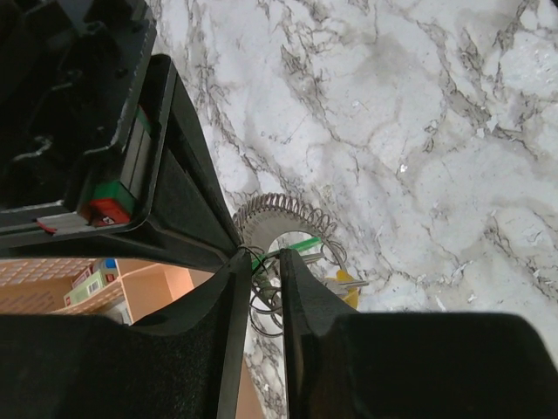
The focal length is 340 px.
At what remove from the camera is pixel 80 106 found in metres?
0.074

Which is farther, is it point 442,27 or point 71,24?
point 442,27

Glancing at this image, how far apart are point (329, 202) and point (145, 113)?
28.0 cm

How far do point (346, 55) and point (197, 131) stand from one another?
281 mm

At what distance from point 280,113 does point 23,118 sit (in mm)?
339

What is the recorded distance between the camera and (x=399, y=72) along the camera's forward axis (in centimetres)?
31.7

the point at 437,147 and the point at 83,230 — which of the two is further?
the point at 437,147

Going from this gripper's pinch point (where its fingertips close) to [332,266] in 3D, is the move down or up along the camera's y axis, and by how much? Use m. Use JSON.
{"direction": "down", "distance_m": 0.036}

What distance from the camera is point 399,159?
318 millimetres

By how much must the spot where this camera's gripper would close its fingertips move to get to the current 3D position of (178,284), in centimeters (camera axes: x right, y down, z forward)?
(-12.8, 7.2, 29.4)

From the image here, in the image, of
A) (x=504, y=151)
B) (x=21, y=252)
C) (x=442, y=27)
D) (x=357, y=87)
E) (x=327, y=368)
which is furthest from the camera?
(x=357, y=87)

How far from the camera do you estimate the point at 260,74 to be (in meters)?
0.403

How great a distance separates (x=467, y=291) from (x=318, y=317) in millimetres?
262

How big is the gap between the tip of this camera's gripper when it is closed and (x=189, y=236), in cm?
5.4

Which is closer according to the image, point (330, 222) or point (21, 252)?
point (21, 252)

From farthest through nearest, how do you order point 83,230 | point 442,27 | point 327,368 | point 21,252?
point 442,27 → point 21,252 → point 83,230 → point 327,368

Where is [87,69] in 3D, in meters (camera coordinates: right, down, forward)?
(-0.047, -0.035, 0.081)

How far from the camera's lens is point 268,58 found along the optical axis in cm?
39.7

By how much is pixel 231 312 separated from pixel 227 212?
2.24 inches

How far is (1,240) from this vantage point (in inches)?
2.94

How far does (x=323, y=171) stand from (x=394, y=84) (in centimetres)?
10.7

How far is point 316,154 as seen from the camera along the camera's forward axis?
36.4 centimetres

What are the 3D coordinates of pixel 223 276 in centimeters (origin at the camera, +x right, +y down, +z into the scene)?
(-1.8, 2.0, 10.8)

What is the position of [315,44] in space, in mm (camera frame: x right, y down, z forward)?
(35, -181, 365)

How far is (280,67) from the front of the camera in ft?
1.273

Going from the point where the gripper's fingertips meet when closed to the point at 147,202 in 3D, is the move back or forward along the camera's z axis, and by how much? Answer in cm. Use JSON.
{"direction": "back", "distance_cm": 7.4}

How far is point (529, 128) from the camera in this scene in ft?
0.868
